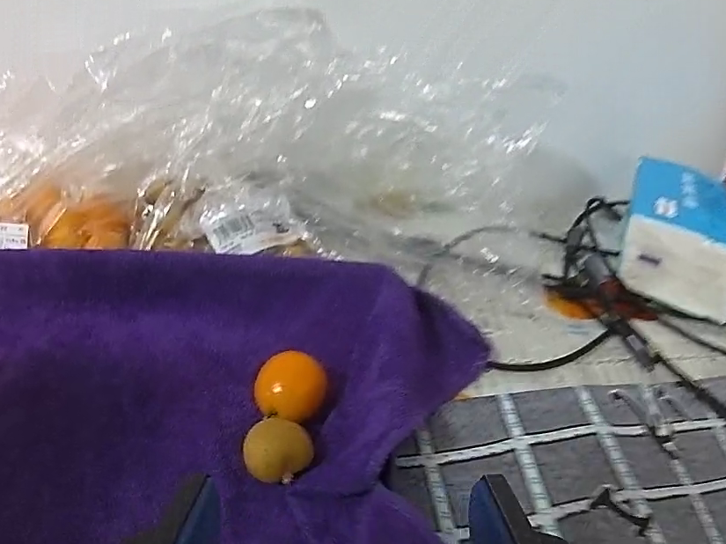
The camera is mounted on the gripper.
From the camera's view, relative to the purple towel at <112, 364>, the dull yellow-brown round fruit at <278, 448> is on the right.
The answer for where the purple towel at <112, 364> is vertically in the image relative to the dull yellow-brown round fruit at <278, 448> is up.
